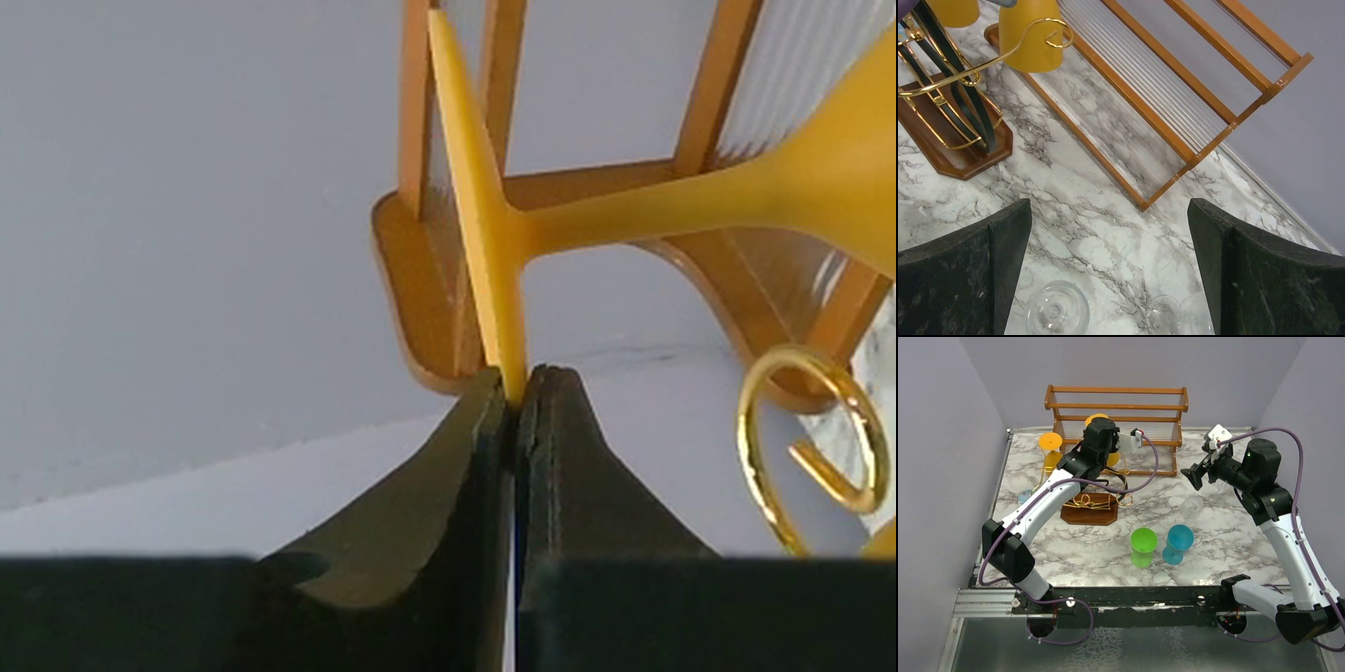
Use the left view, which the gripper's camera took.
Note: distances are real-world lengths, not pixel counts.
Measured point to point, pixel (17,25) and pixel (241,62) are 9.7 centimeters apart.
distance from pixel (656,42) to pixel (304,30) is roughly 20.0 centimeters
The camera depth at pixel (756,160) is 15.6 centimeters.
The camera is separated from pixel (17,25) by 43.9 centimeters.
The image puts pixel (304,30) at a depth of 47.5 centimeters.
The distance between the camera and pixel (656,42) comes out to 53.1 centimeters.
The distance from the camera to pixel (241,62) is 48.0 centimeters.
